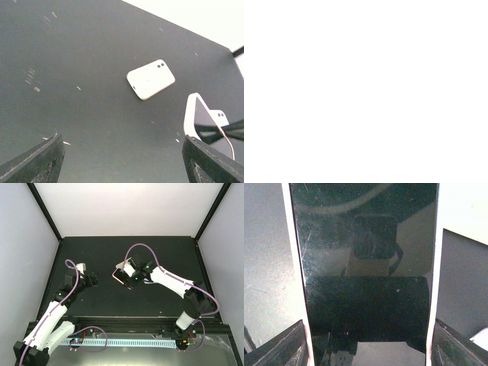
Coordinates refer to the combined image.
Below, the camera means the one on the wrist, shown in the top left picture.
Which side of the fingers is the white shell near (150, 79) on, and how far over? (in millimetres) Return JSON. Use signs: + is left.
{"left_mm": -70}
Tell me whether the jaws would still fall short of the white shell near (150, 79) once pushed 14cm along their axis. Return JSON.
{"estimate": true}
